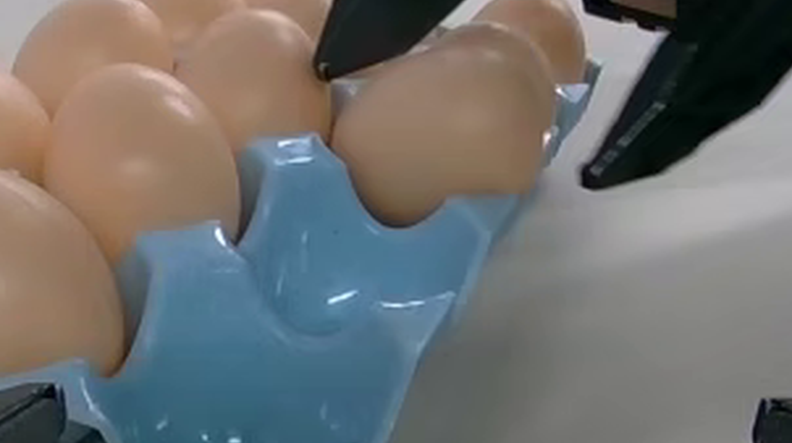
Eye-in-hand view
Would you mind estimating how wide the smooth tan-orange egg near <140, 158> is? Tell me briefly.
3.4cm or so.
